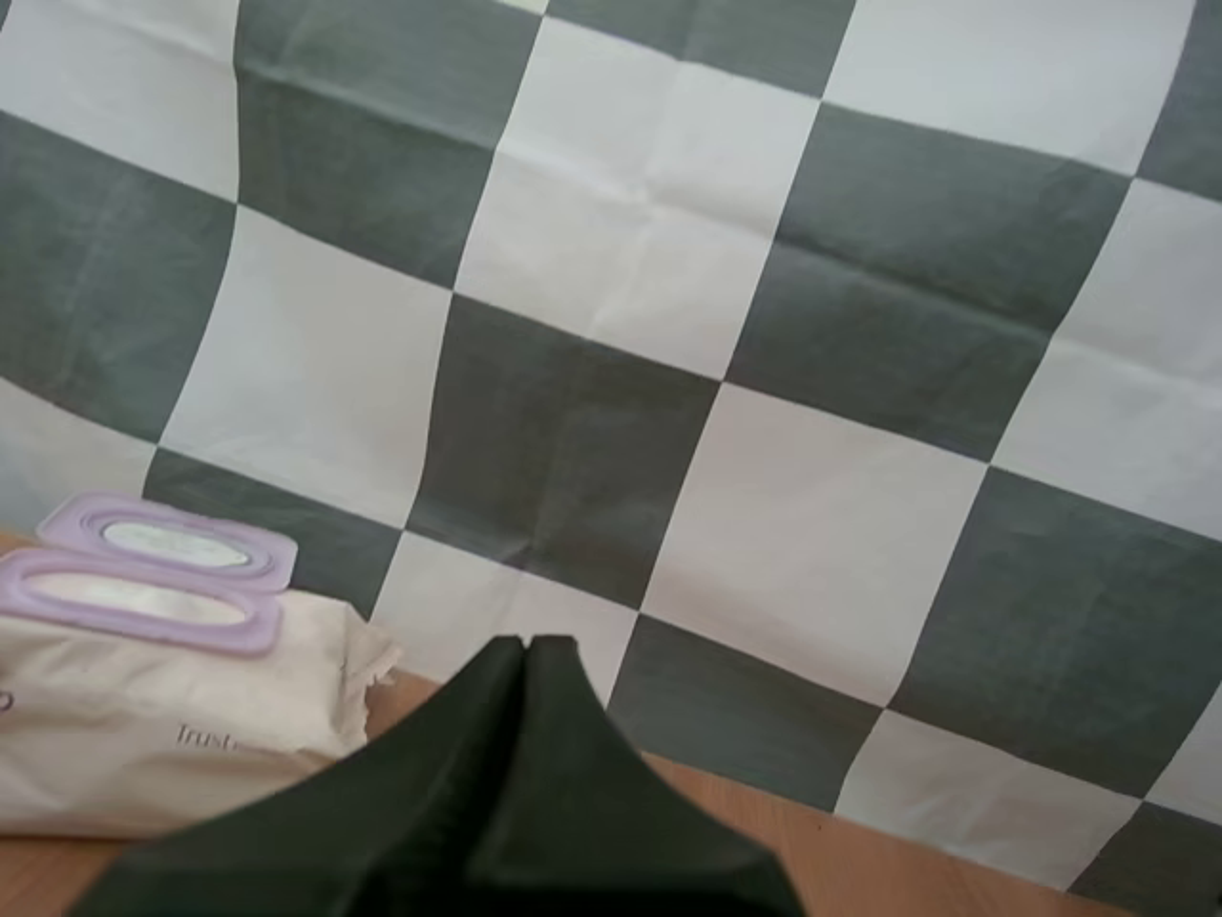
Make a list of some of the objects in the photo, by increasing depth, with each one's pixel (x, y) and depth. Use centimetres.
white wet wipes pack: [136, 700]; 27.2 cm
checkered cloth: [842, 377]; 40.1 cm

